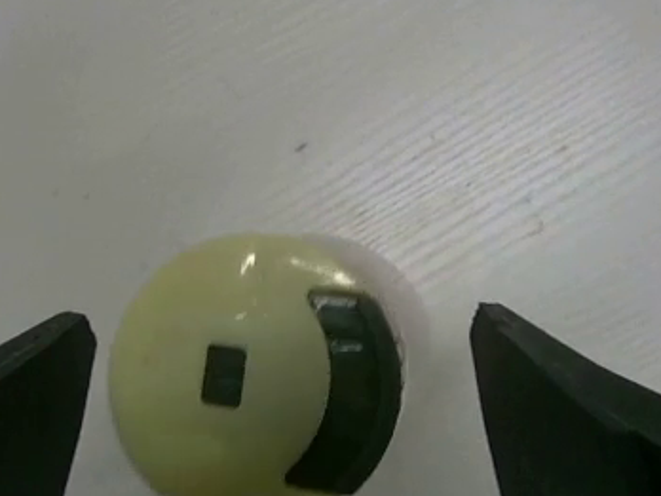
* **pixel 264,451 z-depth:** 116 mm
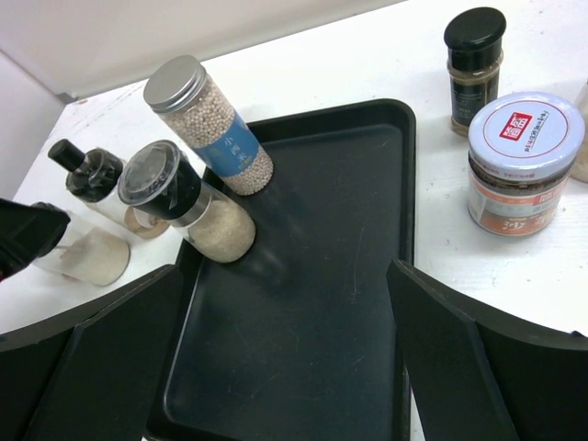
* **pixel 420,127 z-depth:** 366 mm
